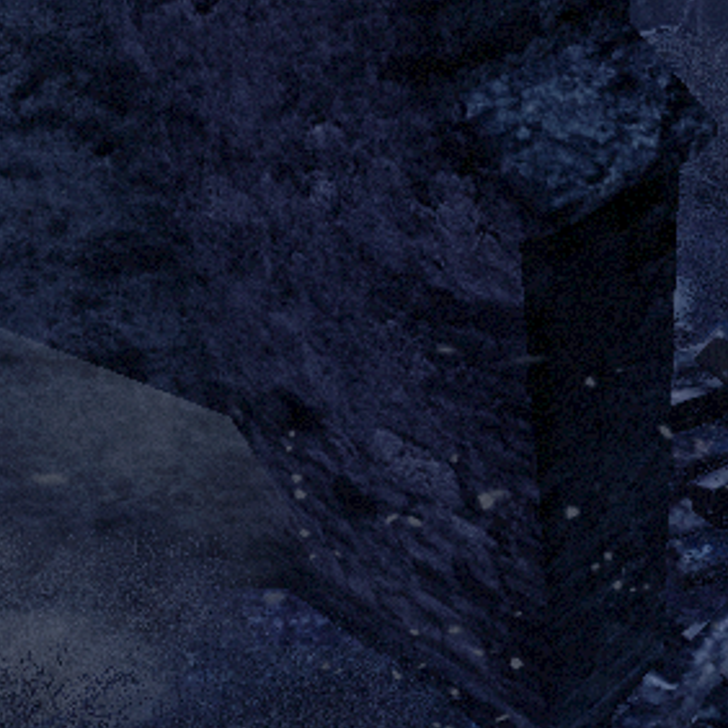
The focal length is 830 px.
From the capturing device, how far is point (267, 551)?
4058 mm

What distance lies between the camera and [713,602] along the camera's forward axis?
3.68 meters

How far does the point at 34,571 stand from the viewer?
438 cm

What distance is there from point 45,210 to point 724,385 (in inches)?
133

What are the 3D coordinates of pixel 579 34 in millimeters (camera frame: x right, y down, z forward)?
(505, -766, 2255)

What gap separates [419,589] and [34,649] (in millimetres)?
1795

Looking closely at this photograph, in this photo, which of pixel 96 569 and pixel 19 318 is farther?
pixel 96 569

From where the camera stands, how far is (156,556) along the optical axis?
4.18 meters

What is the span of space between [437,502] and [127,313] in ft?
5.30

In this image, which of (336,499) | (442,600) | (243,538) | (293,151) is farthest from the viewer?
(243,538)

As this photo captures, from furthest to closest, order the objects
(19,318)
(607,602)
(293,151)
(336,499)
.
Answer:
(19,318) > (336,499) > (607,602) > (293,151)

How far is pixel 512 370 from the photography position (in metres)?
2.24

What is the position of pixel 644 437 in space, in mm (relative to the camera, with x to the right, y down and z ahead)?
(847, 251, 2643)

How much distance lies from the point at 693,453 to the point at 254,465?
2.08 meters

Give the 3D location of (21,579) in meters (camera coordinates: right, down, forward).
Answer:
(-1.80, 1.14, 4.05)

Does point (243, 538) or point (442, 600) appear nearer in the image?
point (442, 600)

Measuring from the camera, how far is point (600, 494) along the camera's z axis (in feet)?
8.44

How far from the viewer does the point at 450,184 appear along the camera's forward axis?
7.01ft

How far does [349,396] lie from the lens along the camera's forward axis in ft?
9.39

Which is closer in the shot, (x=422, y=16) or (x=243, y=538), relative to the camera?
(x=422, y=16)

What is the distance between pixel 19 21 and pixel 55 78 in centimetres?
20

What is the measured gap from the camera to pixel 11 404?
12.7 ft

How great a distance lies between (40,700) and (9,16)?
2831 mm
